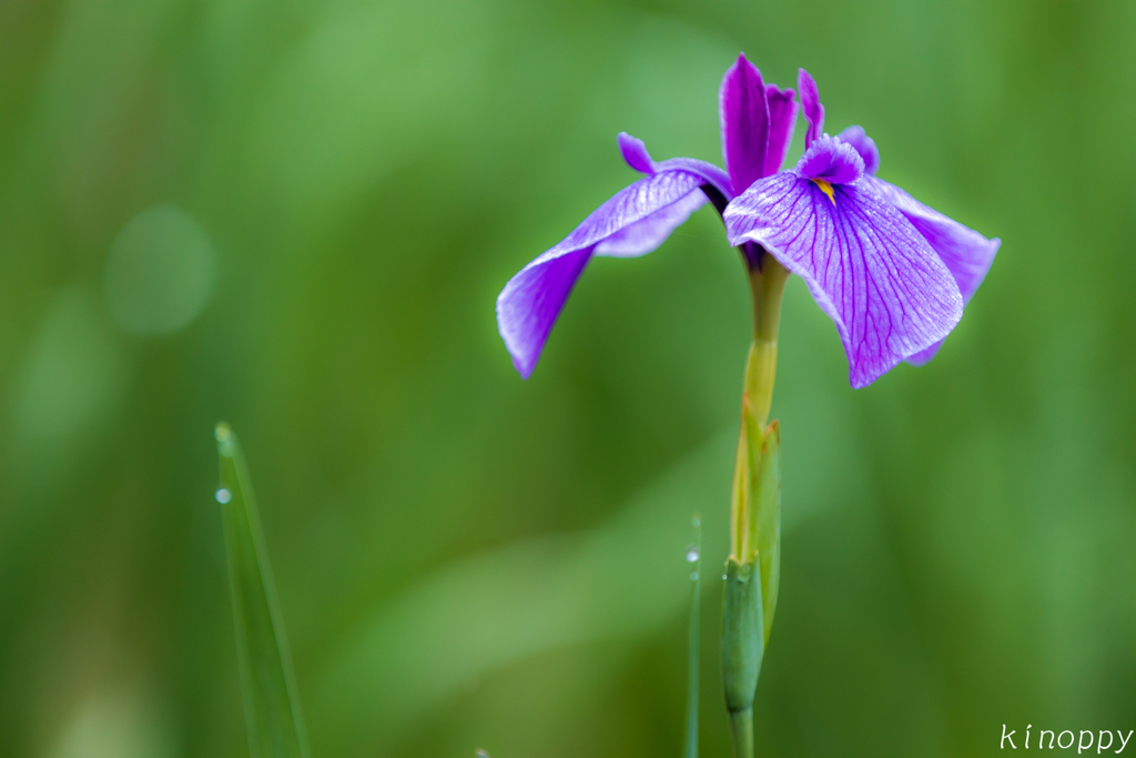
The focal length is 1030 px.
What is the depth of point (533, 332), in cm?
22.4
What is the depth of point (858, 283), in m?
0.199
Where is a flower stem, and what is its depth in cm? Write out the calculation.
Pixel: (763, 335)
Edges: (759, 426), (770, 255)
Apparent size = √((770 - 759)² + (426 - 255)²) = 171 px
True size ≈ 3.7 cm
Depth = focal length · true size / apparent size = 1030 · 3.7 / 171 = 22.3 cm
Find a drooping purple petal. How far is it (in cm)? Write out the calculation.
Pixel: (852, 268)
Edges: (757, 183), (939, 340)
Apparent size = √((939 - 757)² + (340 - 183)²) = 240 px
True size ≈ 4.6 cm
Depth = focal length · true size / apparent size = 1030 · 4.6 / 240 = 19.7 cm
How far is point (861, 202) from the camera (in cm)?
21.9
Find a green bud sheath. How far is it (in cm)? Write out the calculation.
Pixel: (742, 635)
Edges: (740, 713), (747, 563)
Apparent size = √((747 - 740)² + (713 - 563)²) = 150 px
True size ≈ 3.0 cm
Depth = focal length · true size / apparent size = 1030 · 3.0 / 150 = 20.6 cm
